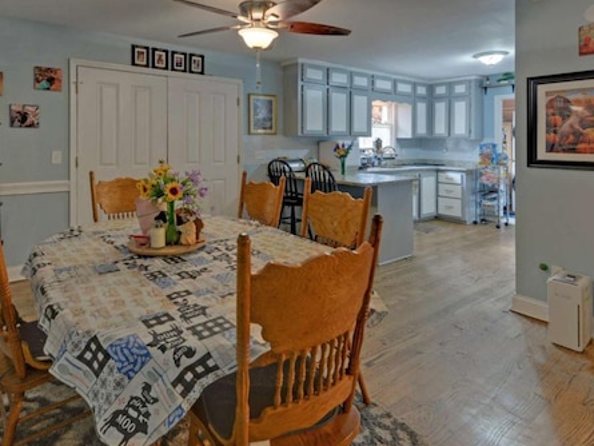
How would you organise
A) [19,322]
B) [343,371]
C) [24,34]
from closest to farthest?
[343,371], [19,322], [24,34]

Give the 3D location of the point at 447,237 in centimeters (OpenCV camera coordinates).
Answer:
(196, 19, 613)

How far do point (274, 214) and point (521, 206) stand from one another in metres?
1.83

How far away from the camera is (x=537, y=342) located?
293 cm

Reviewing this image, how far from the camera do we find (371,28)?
13.9ft

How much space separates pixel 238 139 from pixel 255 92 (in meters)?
0.64

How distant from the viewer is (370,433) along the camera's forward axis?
1.92 m

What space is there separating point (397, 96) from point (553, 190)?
4250mm

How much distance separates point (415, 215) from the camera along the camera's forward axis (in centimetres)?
714

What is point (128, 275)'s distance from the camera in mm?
1574

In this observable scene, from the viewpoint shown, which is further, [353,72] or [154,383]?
[353,72]

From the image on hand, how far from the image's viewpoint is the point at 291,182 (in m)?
5.02

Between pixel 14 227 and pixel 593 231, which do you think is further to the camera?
pixel 14 227

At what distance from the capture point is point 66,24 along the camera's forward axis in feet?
12.7

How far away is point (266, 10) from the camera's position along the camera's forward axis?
284 cm

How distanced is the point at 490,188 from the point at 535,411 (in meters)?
5.56

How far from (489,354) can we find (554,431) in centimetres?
74

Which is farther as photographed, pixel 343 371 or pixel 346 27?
pixel 346 27

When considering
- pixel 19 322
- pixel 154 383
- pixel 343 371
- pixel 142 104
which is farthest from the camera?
pixel 142 104

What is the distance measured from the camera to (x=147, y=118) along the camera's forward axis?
4.56 m

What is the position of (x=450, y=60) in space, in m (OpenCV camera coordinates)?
(1.92, -2.05, 5.96)

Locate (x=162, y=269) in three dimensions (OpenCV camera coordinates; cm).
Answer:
(-52, 18, 168)

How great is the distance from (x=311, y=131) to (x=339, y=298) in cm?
497
